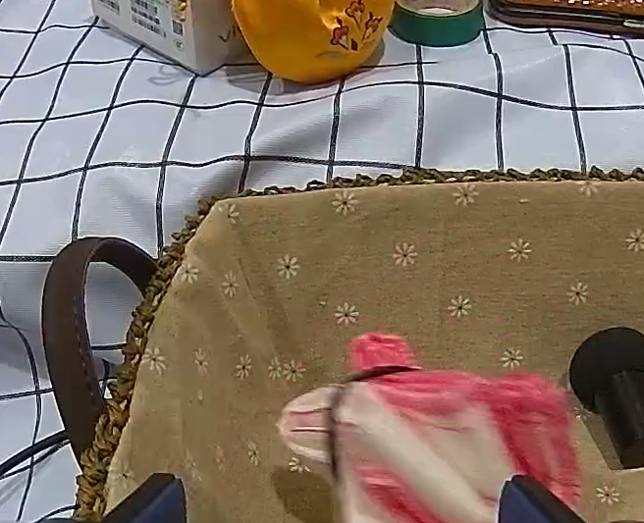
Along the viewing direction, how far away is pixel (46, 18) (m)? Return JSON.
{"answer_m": 0.383}
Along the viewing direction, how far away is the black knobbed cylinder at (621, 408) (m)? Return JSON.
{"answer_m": 0.262}
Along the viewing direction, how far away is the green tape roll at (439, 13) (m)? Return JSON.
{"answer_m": 0.341}
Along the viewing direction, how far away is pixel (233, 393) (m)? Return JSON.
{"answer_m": 0.244}
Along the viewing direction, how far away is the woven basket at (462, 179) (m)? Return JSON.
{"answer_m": 0.282}
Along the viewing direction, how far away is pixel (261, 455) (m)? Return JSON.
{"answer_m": 0.245}
